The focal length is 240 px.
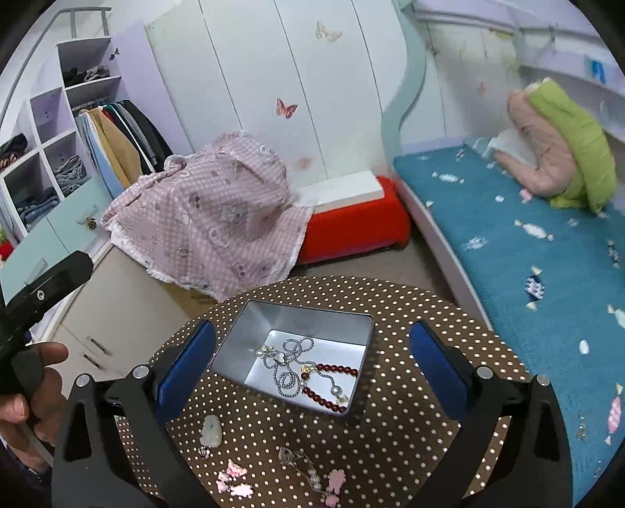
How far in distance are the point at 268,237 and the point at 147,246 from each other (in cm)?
58.3

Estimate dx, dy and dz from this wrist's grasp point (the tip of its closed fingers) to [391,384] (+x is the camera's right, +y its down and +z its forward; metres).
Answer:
(0.079, 0.095, 0.080)

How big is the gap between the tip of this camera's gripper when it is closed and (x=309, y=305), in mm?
197

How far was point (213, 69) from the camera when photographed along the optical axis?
38.14 inches

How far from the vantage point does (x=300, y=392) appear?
8.98 inches

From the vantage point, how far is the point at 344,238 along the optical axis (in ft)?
4.156

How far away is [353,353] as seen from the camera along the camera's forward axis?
0.246 meters

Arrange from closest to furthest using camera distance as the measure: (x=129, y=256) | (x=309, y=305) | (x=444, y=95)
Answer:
(x=309, y=305) → (x=129, y=256) → (x=444, y=95)

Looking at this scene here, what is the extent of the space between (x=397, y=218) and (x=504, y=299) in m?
0.776

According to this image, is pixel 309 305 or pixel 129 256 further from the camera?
pixel 129 256

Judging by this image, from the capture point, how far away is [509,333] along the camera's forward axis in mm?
415

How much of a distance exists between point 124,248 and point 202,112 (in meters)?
0.885

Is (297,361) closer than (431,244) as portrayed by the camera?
Yes

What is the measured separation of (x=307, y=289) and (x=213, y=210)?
2.024 feet

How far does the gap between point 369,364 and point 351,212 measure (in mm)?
1004

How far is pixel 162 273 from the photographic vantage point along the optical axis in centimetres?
86.9

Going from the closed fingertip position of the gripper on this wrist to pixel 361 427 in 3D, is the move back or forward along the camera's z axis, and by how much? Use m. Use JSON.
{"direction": "forward", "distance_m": 0.054}

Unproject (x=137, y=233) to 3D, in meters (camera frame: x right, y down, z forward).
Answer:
(-0.691, -0.082, 0.772)

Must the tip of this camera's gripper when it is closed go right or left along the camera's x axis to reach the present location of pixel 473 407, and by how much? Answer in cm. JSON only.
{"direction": "right", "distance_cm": 4.6}

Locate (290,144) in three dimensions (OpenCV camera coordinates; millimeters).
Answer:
(-128, -636, 1294)

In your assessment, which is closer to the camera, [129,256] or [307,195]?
[129,256]

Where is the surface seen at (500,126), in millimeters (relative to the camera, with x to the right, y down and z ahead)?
(1259, -859, 1062)

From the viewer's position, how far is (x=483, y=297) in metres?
0.527

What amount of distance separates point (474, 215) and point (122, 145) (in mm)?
1586

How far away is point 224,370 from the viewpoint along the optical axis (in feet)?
0.721

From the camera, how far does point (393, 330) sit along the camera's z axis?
25.5 cm

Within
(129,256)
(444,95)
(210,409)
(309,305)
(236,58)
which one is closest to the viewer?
(210,409)
